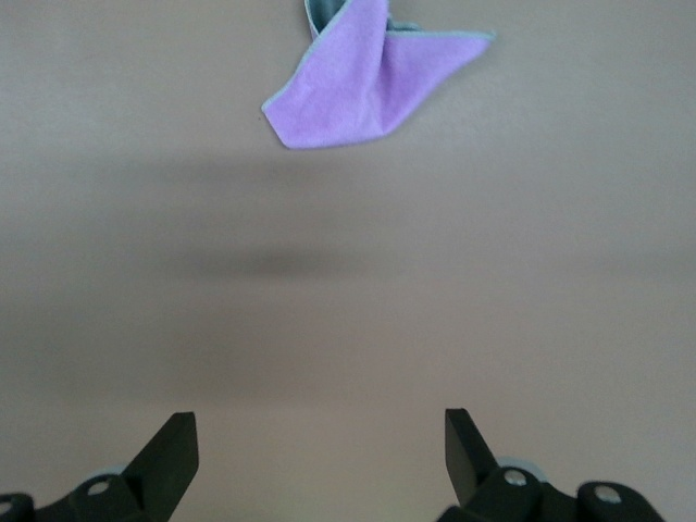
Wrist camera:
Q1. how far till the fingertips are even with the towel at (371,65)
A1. It's 27.1 cm.

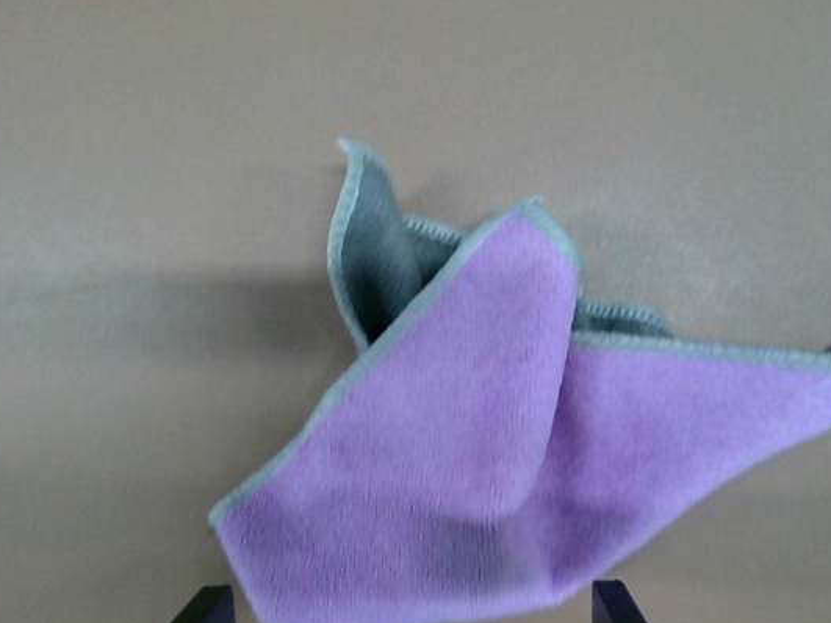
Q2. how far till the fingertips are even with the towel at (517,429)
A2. It's 3.2 cm.

